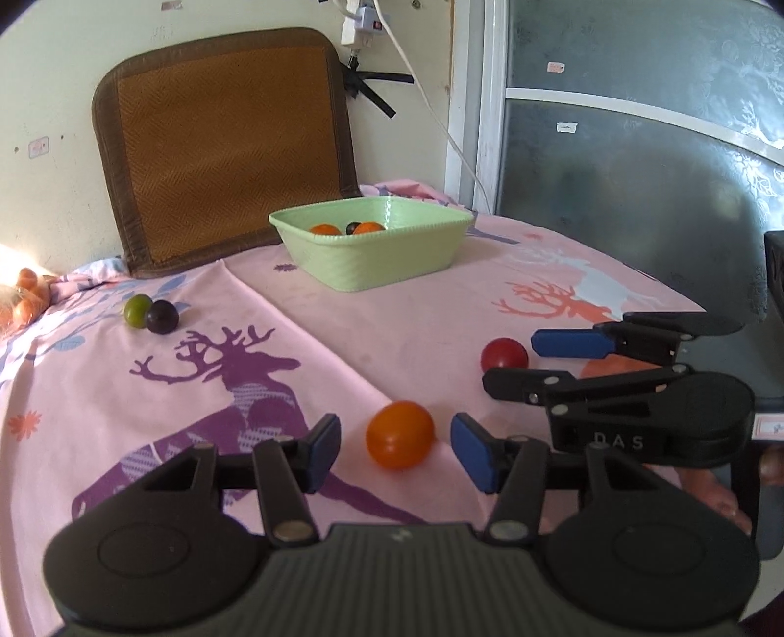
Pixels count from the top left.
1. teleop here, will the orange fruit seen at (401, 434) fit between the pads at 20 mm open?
No.
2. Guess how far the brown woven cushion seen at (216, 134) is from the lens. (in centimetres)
Close to 40.5 cm.
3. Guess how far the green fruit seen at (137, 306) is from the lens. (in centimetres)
24.1 cm, roughly.
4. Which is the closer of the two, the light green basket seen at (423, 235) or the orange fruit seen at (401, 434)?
Pretty sure it's the orange fruit.
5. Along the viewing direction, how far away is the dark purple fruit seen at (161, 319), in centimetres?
23.8 cm.
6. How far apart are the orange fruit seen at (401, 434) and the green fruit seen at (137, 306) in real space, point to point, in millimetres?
roughly 244 mm
